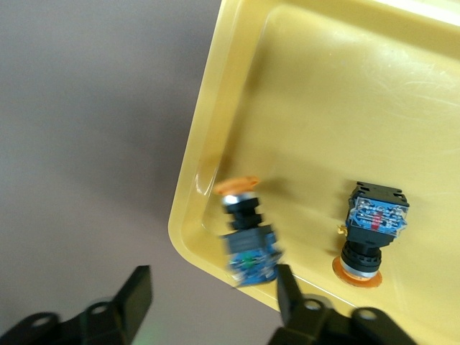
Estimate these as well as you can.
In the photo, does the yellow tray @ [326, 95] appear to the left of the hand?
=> No.
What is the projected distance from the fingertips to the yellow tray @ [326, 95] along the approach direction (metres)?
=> Approx. 0.050 m.
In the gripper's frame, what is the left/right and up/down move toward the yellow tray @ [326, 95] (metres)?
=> Right 0.080 m, up 0.112 m.
